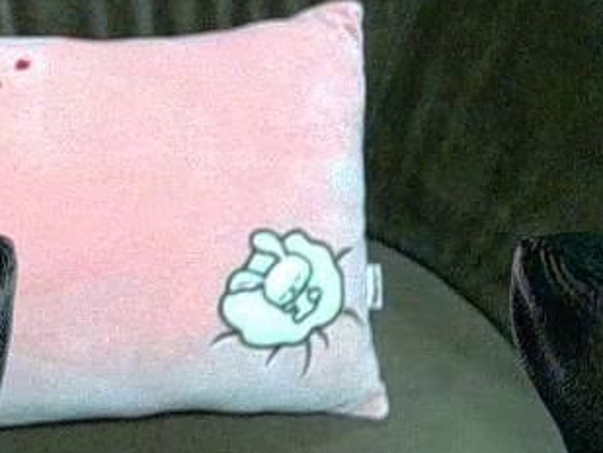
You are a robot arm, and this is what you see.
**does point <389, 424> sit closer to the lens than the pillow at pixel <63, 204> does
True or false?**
false

